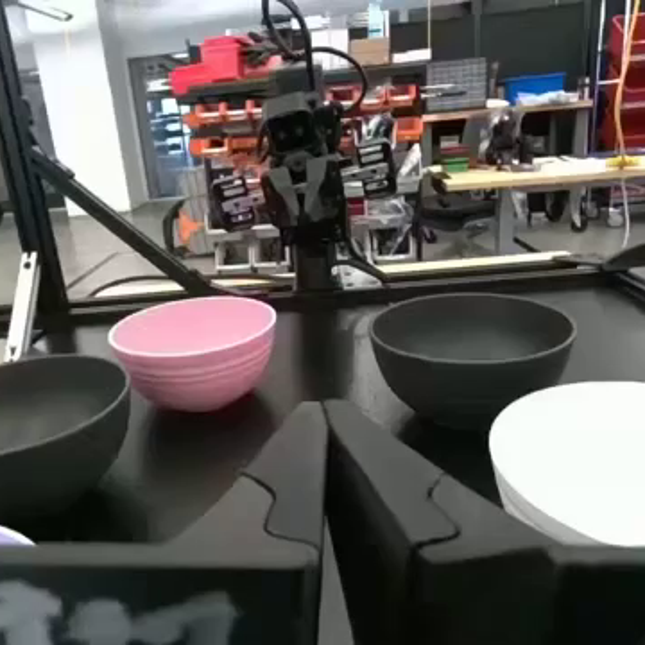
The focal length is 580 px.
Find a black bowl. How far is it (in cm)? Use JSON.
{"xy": [470, 348], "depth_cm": 52.0}
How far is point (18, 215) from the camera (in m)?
0.761
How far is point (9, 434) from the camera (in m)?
0.447
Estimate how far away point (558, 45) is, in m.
4.064
